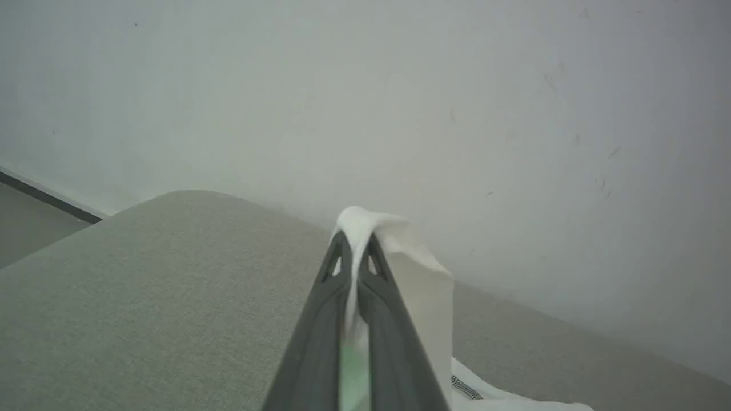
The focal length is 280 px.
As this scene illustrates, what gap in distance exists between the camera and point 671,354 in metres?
0.544

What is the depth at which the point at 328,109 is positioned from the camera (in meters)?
0.528

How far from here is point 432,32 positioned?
0.438 metres

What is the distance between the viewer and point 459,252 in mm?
574

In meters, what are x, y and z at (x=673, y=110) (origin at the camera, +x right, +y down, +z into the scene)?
(0.467, -0.135, 0.397)

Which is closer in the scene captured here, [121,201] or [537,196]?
[537,196]

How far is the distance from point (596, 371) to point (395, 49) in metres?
0.543

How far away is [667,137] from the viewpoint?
412 millimetres

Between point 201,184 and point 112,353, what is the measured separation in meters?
0.511

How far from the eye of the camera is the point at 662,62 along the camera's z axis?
1.239ft

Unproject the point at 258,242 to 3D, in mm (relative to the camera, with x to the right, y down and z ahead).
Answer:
(-146, 60, 394)

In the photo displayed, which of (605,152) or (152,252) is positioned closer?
(152,252)

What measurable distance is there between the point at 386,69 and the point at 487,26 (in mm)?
164

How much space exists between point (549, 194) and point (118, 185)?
101.6cm

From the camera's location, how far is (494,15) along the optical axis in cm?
40.9

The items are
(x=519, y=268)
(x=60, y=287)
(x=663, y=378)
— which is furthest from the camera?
(x=519, y=268)

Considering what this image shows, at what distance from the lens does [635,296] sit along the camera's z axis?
0.519 meters

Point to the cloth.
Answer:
(422,285)
